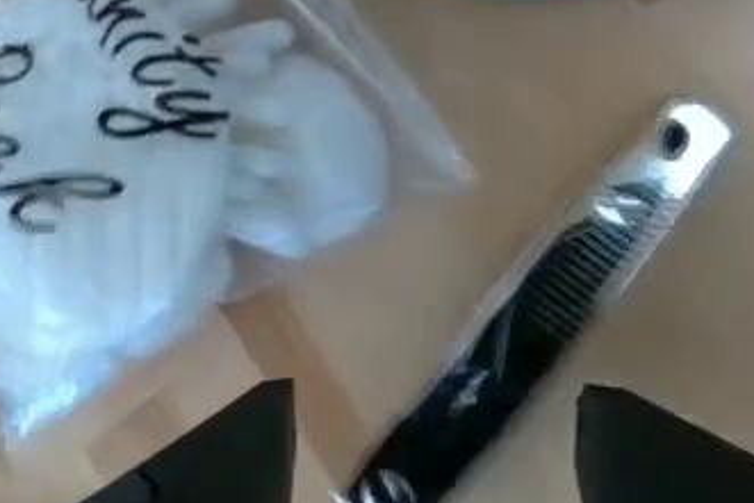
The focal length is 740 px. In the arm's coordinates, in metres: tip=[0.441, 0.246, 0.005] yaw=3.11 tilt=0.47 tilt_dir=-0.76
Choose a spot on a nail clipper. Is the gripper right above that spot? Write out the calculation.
Nail clipper: at (536, 326)
Where the gripper would land: (456, 390)
Error right in the picture ≈ 0.013 m
Error up in the picture ≈ 0.011 m
Picture right, in the arm's axes = (cos(yaw), sin(yaw)) = (cos(3.11), sin(3.11)) = (-1.000, 0.032)
Picture up, in the arm's axes = (-sin(yaw), cos(yaw)) = (-0.032, -1.000)
Move = error right * picture right + error up * picture up = 0.013 * (-1.000, 0.032) + 0.011 * (-0.032, -1.000) = (-0.013, -0.011) m
New position = tip + move = (0.441, 0.246) + (-0.013, -0.011) = (0.428, 0.235) m
Length of the move = sqrt((-0.013)^2 + (-0.011)^2) = 0.017 m
Lined up (within 0.02 m)? 0.017 < 0.02, so yes
